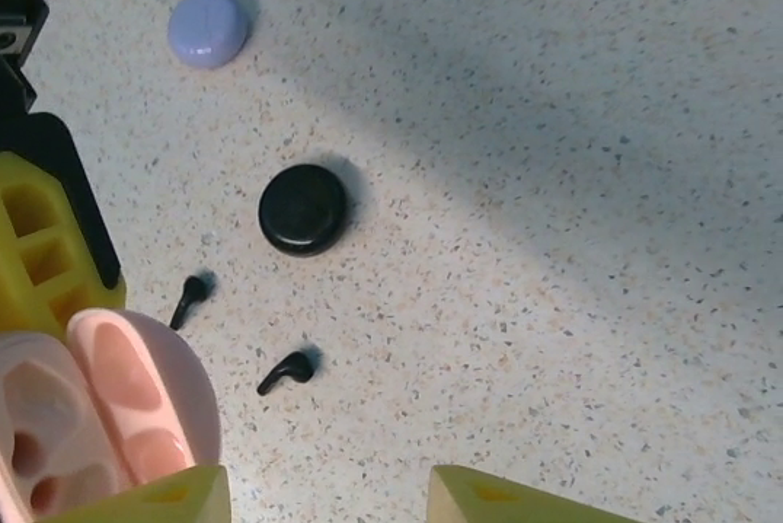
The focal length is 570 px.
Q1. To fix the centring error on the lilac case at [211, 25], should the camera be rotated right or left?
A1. Left

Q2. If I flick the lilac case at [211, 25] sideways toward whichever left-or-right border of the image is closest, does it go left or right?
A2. Left

